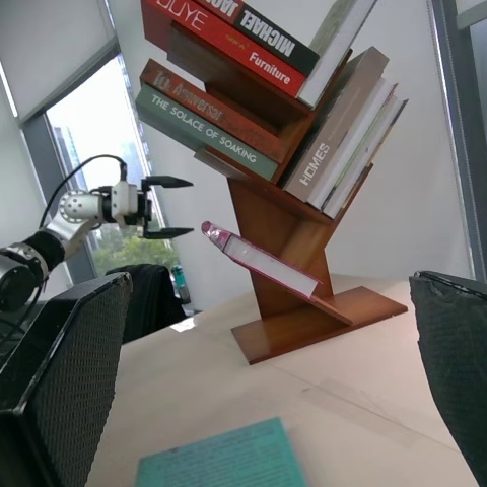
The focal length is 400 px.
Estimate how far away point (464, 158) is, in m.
0.845
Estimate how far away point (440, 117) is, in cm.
86.0
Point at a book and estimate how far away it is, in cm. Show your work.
Pixel: (160, 112)
Edges: (137, 97), (270, 177)
Size in pixels = sqrt((270 - 137)^2 + (177 - 97)^2) = 155 px
True size ≈ 20.1 cm
Distance from the camera = focal length * true size / size in pixels = 400 * 20.1 / 155 = 51.9 cm
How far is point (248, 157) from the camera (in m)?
0.537
